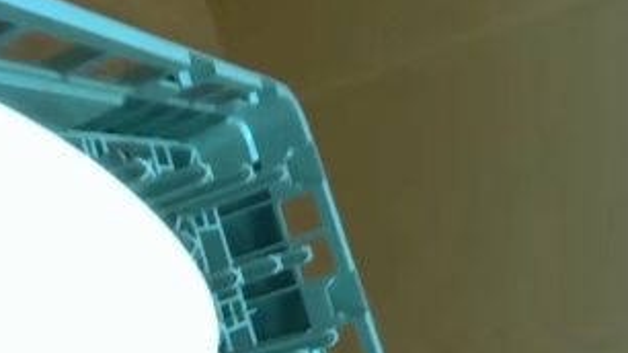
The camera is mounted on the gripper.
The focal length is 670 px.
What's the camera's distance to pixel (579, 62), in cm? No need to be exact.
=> 58 centimeters.
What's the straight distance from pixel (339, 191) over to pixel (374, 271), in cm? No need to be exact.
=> 8 centimeters.
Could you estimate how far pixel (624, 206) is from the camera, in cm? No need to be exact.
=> 57 centimeters.
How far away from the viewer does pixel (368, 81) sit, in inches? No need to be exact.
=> 25 inches.
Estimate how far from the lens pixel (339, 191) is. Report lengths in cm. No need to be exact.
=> 65 centimeters.
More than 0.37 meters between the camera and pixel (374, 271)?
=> Yes.
